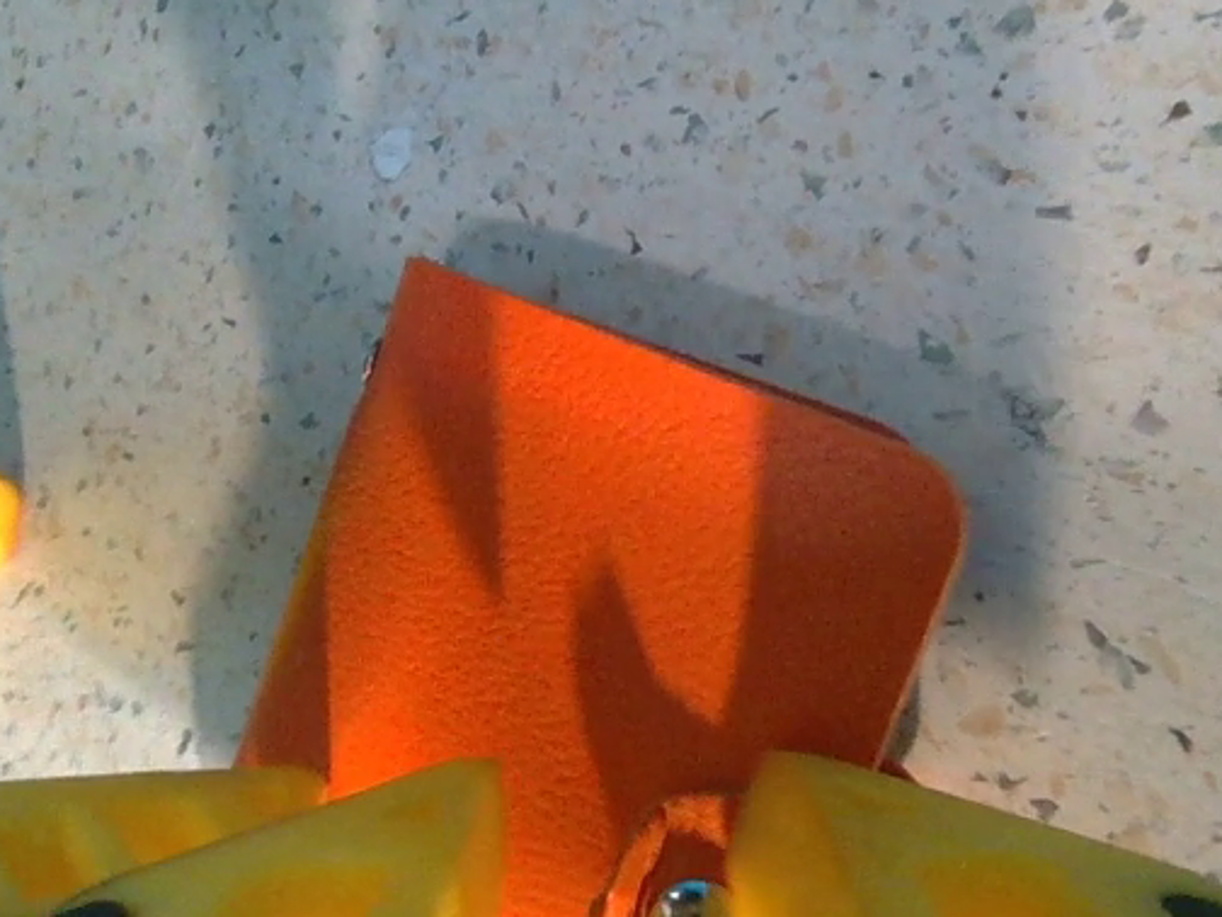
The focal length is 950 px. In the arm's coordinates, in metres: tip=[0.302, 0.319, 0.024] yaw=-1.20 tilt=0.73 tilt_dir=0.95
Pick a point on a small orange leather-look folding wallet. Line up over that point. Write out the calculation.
Small orange leather-look folding wallet: pixel (614, 568)
Where the gripper would land: (648, 797)
Gap right in the picture ≈ -0.003 m
Gap up in the picture ≈ 0.023 m
Picture right, in the arm's axes = (cos(yaw), sin(yaw)) = (cos(-1.20), sin(-1.20)) = (0.362, -0.932)
Picture up, in the arm's axes = (-sin(yaw), cos(yaw)) = (0.932, 0.362)
Move = gap right × picture right + gap up × picture up = -0.003 × (0.362, -0.932) + 0.023 × (0.932, 0.362) = (0.020, 0.011) m
New position = tip + move = (0.302, 0.319) + (0.020, 0.011) = (0.322, 0.330) m
Length of the move = √(0.020² + 0.011²) = 0.023 m
Lined up to begin with (within 0.02 m)? 0.023 ≥ 0.02, so no
